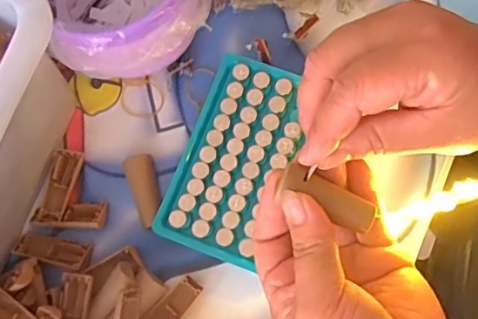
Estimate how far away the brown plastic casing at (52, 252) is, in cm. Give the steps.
Endpoints: (17, 244), (90, 260)
Actual size: about 5.0 cm
Size in the image = sqrt((90 - 17)^2 + (260 - 244)^2) = 75 px
Focal length: about 530 px
Depth = focal length * actual size / size in the image = 530 * 5.0 / 75 = 35.3 cm
